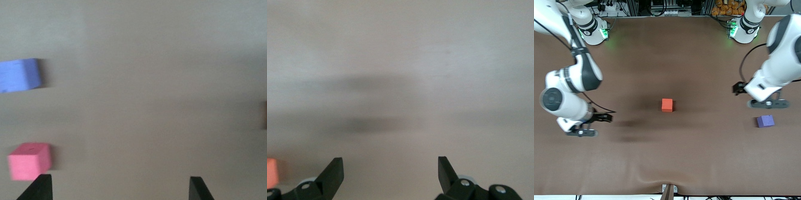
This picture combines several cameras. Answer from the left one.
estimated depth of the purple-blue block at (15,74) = 43.5 cm
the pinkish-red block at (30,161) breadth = 9.1 cm
